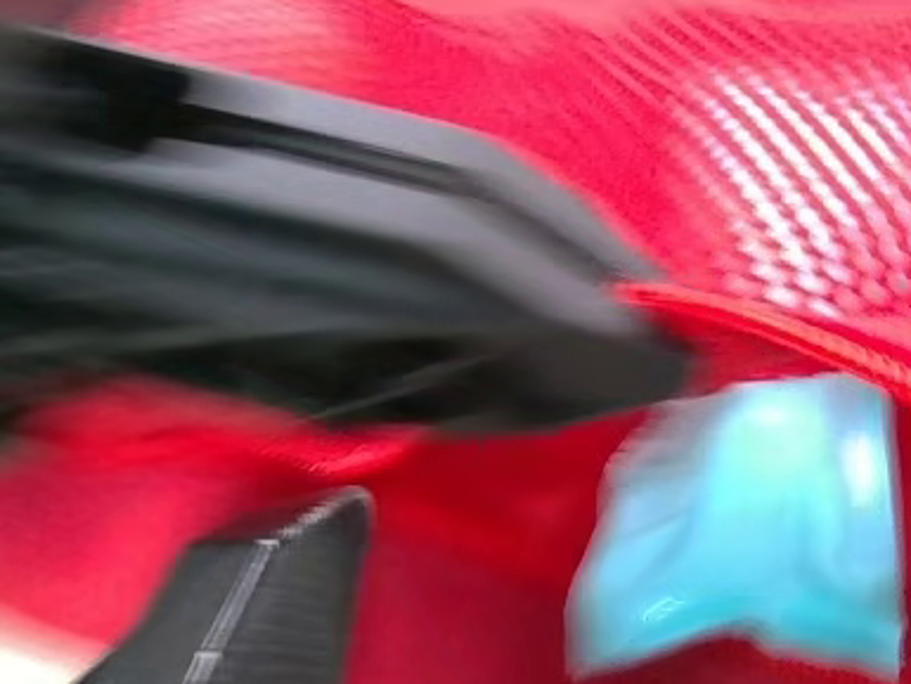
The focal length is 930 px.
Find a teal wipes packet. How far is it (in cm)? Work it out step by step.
Pixel: (751, 510)
Opposite edges: (598, 522), (896, 527)
Apparent size = √((896 - 598)² + (527 - 522)²) = 298 px
Actual size ≈ 3.9 cm
Depth = focal length · actual size / apparent size = 930 · 3.9 / 298 = 12.2 cm
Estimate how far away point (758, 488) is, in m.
0.12
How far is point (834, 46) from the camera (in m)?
0.16
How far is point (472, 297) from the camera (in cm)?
9.0
